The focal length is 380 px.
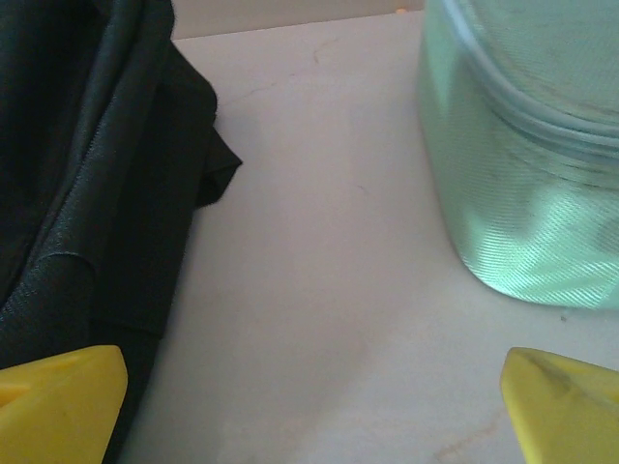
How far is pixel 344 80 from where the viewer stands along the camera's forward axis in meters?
0.303

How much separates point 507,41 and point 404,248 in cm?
9.8

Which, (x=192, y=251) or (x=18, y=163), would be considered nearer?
(x=18, y=163)

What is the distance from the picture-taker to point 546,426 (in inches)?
3.05

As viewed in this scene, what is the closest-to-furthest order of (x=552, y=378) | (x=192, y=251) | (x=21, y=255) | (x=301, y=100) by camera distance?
(x=552, y=378), (x=21, y=255), (x=192, y=251), (x=301, y=100)

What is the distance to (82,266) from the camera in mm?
122

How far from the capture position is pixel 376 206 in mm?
212

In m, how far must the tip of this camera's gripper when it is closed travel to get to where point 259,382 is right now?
0.071

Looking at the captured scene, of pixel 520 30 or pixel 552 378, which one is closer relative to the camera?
pixel 552 378

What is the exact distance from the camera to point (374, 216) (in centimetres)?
20.7

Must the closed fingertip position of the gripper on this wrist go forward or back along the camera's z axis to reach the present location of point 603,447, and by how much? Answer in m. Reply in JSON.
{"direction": "back", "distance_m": 0.030}

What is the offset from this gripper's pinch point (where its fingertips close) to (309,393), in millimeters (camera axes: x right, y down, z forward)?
(-1, 31, 57)

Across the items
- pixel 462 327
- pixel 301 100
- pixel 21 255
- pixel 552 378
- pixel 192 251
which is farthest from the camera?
pixel 301 100

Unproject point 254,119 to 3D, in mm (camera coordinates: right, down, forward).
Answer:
(-39, -83, 281)

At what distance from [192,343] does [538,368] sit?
0.137m

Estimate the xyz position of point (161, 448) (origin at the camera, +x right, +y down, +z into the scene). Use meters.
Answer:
(-0.056, 0.083, 0.144)

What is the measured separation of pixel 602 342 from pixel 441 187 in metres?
0.100

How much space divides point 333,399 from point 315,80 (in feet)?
0.812

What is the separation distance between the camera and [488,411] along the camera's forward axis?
0.459ft

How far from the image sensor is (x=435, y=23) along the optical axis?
0.694 ft

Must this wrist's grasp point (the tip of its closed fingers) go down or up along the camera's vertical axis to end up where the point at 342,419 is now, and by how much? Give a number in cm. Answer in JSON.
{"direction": "down", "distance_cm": 3.7}

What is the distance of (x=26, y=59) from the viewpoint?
15.8cm

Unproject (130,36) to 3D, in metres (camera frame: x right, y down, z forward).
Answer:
(-0.081, -0.089, 0.171)

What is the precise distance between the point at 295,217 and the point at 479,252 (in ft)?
0.315

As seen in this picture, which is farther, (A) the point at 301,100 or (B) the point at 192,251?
(A) the point at 301,100

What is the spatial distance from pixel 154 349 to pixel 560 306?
0.177 meters

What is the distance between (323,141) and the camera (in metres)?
0.255
